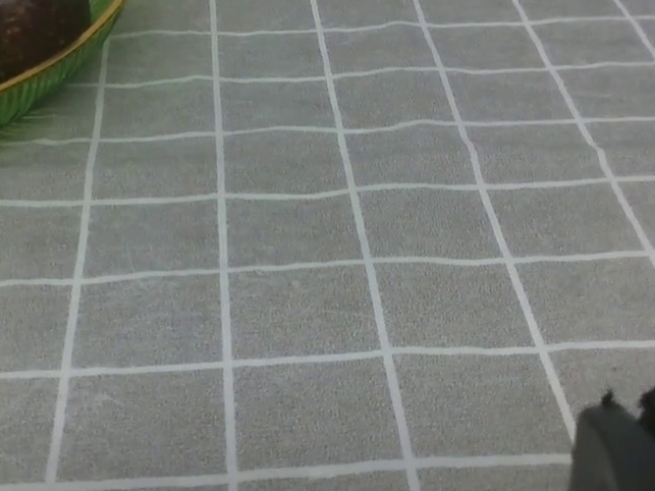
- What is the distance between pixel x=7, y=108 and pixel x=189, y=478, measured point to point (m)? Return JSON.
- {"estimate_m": 0.159}
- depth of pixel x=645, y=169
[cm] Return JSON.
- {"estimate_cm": 34.6}
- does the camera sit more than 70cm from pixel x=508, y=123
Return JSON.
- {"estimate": false}
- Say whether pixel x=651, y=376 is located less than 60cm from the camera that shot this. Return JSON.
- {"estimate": true}
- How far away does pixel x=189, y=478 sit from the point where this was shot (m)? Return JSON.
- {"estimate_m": 0.241}
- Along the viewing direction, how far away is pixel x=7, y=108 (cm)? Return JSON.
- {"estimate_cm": 32.5}
